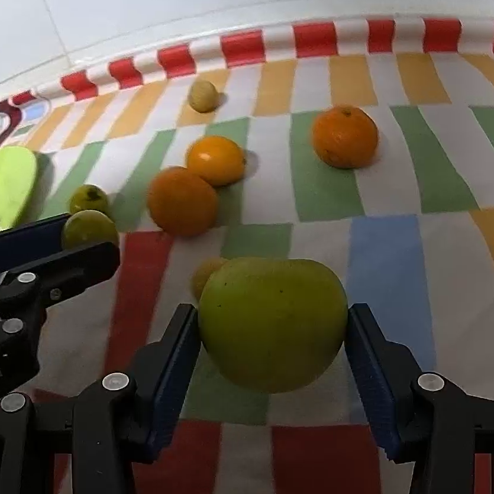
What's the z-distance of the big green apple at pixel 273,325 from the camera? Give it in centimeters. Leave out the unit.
9.9
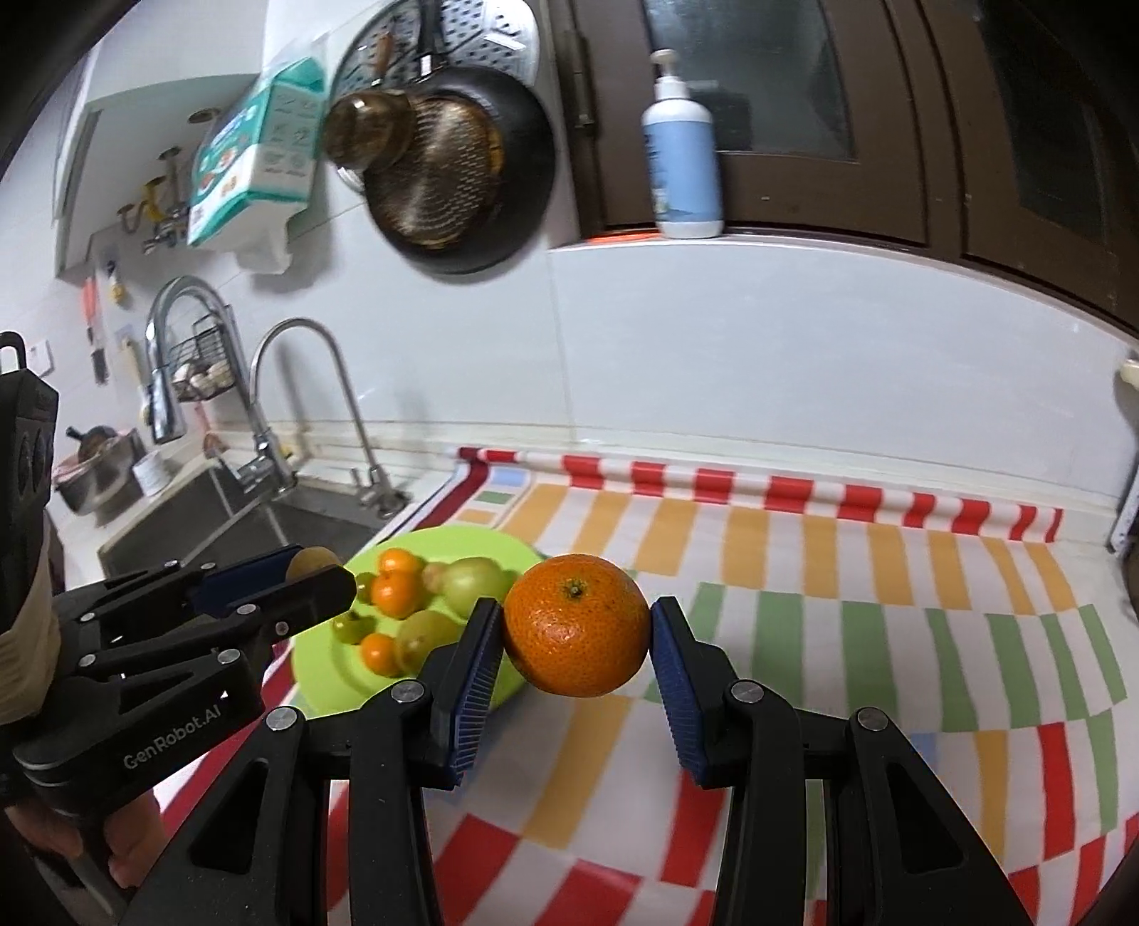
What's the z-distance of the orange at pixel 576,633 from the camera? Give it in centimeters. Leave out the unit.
10.3
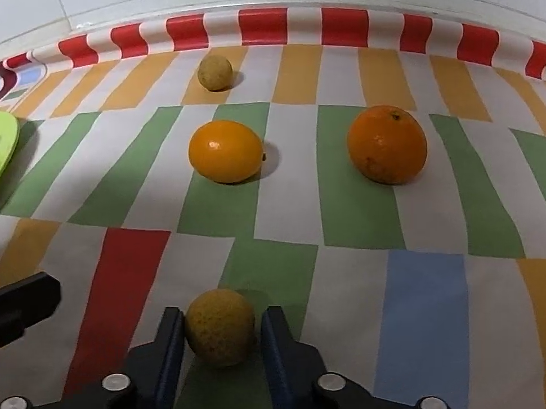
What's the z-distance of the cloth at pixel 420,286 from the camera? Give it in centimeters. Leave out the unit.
12.7
